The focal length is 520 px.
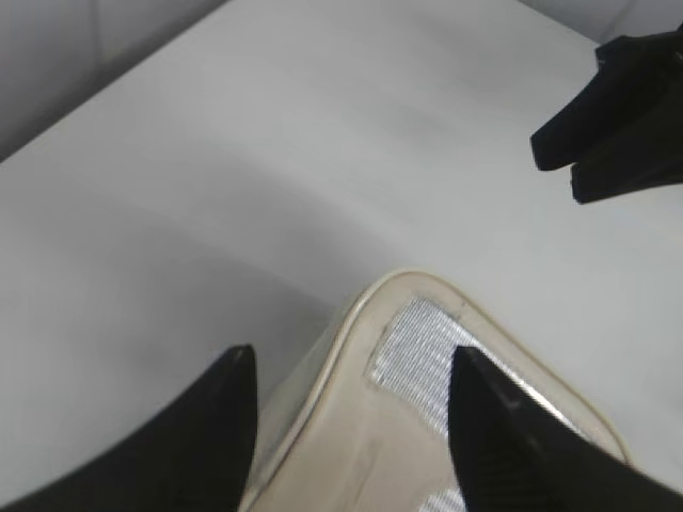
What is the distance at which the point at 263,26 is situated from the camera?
1.873ft

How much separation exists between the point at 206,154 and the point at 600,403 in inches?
14.81

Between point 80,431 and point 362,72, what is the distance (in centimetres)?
42.9

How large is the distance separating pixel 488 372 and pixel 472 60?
601 millimetres

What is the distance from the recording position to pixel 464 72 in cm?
61.8

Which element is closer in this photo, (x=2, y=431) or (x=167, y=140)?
(x=2, y=431)

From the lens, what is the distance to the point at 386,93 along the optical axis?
560mm

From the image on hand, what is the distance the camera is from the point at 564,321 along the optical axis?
446 millimetres

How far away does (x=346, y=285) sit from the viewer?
0.411 metres

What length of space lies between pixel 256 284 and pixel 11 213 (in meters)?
0.181

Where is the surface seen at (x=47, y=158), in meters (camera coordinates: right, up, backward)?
(-0.227, 0.062, -0.409)

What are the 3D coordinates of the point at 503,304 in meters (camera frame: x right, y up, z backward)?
(0.135, -0.055, -0.440)

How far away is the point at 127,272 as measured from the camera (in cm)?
37.4

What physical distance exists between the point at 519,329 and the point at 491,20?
0.456 m

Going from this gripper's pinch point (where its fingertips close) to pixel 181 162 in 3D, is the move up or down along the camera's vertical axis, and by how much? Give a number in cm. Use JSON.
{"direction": "up", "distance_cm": 9.5}

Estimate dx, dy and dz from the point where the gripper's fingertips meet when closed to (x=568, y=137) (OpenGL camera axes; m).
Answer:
(0.104, 0.079, -0.128)

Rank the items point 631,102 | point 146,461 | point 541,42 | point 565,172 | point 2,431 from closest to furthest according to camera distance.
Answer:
point 146,461 < point 631,102 < point 2,431 < point 565,172 < point 541,42

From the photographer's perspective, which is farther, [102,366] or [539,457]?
[102,366]

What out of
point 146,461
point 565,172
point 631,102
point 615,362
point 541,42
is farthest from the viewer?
point 541,42

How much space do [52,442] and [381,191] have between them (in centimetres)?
31.1

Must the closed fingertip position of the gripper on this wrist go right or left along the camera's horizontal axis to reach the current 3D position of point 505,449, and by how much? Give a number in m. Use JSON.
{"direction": "right", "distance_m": 0.024}

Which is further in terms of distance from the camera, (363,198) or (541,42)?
(541,42)

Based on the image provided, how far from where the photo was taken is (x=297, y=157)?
0.475 meters

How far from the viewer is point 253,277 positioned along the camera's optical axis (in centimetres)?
39.4

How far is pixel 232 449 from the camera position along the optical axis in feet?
0.318

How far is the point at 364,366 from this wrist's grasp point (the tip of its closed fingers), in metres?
0.110

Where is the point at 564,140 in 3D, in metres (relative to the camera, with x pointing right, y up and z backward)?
(0.105, 0.047, -0.250)
